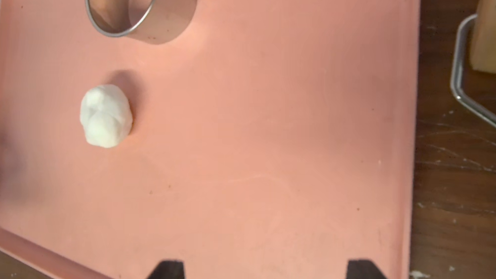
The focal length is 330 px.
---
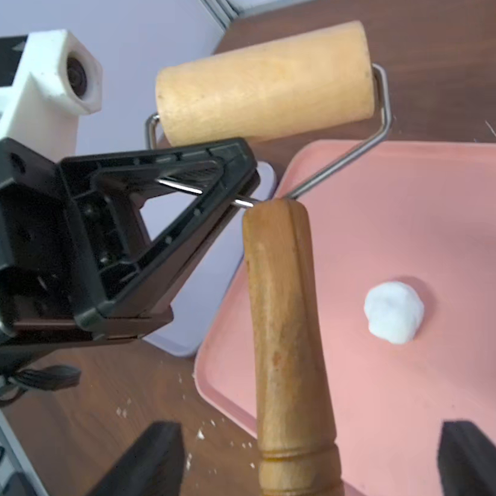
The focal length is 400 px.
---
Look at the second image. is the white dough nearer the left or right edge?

right

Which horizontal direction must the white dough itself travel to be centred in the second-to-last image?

right

